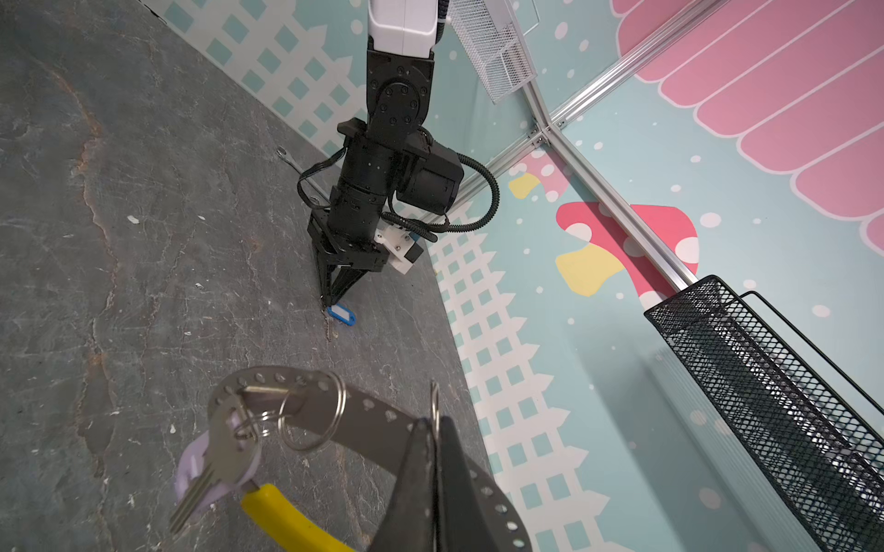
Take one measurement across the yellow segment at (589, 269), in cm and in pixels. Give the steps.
Physical span ≈ 8.2 cm
Edges: (575, 251), (602, 284)
Span in pixels = √((602 − 575)² + (284 − 251)²) = 43 px
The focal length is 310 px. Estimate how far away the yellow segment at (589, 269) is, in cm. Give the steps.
Distance from the camera = focal length × physical span ÷ span in pixels = 310 × 8.2 ÷ 43 = 59.1 cm
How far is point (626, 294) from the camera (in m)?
0.569
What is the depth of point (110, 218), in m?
0.256
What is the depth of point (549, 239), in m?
0.699
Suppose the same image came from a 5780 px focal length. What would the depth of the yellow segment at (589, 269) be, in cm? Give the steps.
Distance from the camera = focal length × physical span ÷ span in pixels = 5780 × 8.2 ÷ 43 = 1102.2 cm
